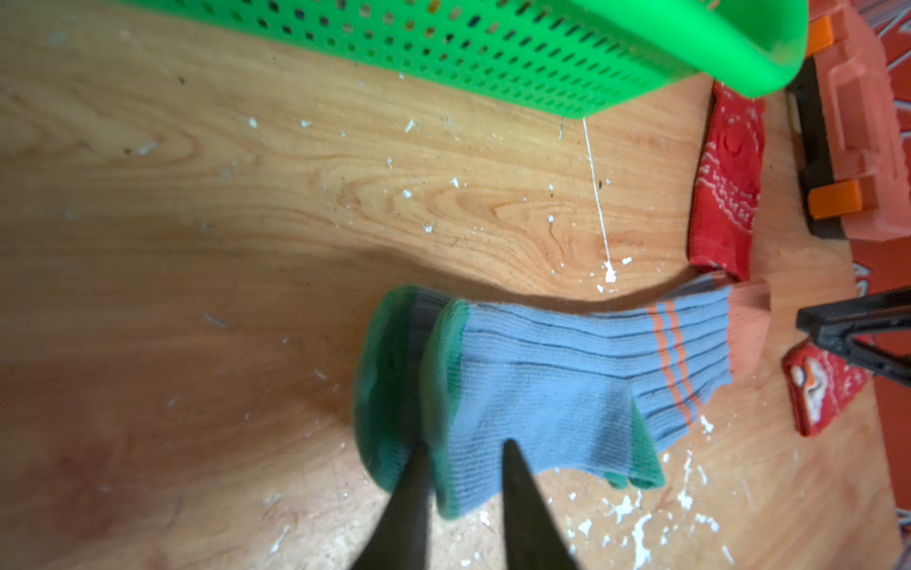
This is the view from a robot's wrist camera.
Report the horizontal and vertical correction that brings the gripper in line with the green basket at (493, 49). Report lengths in inches.
right: 0.5 inches, up: 4.1 inches
Is the blue socks at (567, 375) within 1.7 inches of the gripper's line of approach? Return a boolean.
false
How far is the blue socks at (567, 375) in front of your fingers, counting only the gripper's forward direction (inches)?
2.3 inches
Report the depth value at the green basket at (493, 49). Report lengths in inches.
4.8 inches
